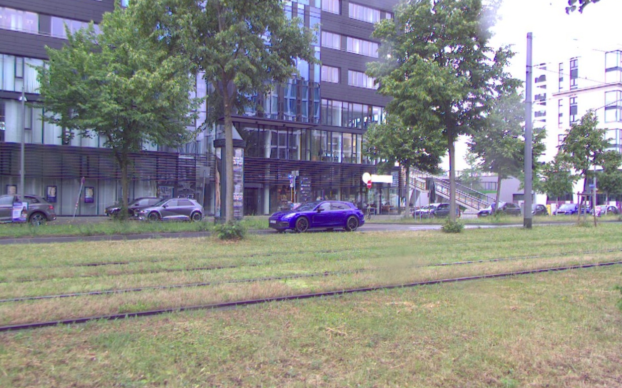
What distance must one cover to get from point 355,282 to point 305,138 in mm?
40475

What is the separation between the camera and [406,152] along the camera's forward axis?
33436 millimetres

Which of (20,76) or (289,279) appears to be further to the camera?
(20,76)

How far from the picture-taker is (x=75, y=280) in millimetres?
7330

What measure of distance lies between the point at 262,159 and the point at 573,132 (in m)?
25.3

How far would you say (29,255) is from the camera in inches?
416

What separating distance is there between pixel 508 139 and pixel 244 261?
3436 centimetres

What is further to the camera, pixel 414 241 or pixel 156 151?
pixel 156 151

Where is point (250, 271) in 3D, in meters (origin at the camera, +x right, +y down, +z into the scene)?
(-1.06, 1.31, 8.67)

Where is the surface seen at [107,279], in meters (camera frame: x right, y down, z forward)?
(-3.18, 1.28, 7.47)

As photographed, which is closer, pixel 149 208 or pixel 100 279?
pixel 100 279

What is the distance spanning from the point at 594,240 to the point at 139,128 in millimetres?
18058

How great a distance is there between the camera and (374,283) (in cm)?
795

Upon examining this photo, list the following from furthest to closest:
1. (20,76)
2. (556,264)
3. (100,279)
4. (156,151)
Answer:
(156,151)
(20,76)
(556,264)
(100,279)

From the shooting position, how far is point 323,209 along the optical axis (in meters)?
23.4

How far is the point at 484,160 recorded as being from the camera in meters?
40.8

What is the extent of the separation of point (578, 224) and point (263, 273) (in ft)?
65.5

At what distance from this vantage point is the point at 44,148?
1334 inches

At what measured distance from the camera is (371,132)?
3635cm

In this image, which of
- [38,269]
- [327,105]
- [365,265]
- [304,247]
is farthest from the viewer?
[327,105]

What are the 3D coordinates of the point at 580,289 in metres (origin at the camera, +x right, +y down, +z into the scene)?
(4.00, 1.38, 7.79)

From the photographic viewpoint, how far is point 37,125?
33863 mm

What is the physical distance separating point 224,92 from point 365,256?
6804 millimetres
